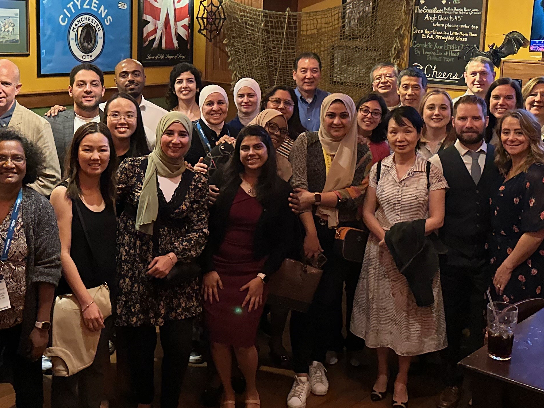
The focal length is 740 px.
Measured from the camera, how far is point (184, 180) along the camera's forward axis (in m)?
3.46

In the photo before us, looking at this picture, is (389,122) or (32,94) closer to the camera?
(389,122)

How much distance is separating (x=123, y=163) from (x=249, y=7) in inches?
168

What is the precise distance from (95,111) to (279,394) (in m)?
1.94

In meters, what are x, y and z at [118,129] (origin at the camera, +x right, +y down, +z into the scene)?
(-0.77, -0.37, 3.65)

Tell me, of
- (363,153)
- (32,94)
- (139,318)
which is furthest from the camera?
(32,94)

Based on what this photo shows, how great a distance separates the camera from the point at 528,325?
9.49 ft

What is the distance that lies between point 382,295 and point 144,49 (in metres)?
3.99

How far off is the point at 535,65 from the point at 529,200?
3054 millimetres

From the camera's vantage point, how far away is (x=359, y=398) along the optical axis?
413 cm

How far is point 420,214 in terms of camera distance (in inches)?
150

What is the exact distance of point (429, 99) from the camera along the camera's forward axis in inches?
162

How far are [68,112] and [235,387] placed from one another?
1.89 metres

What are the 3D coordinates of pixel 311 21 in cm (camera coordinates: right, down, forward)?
(37, -176, 711)

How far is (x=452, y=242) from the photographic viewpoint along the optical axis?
391cm

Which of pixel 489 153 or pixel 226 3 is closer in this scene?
pixel 489 153

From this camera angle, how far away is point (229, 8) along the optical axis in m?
7.28

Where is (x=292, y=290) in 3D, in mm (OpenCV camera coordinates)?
(102, 439, 3874)

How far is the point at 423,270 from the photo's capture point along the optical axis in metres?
3.74

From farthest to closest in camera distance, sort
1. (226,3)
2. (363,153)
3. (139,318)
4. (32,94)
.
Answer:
(226,3)
(32,94)
(363,153)
(139,318)

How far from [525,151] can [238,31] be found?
428cm

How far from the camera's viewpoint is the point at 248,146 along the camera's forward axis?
3.55 meters

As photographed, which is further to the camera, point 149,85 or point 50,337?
point 149,85
